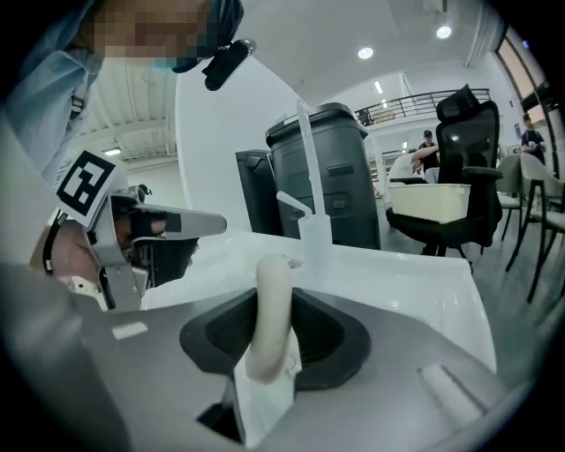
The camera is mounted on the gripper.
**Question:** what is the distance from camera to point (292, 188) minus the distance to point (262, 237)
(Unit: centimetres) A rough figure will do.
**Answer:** 24 cm

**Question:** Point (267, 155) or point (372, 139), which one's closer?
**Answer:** point (267, 155)

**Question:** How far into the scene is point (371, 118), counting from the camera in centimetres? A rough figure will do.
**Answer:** 354 cm

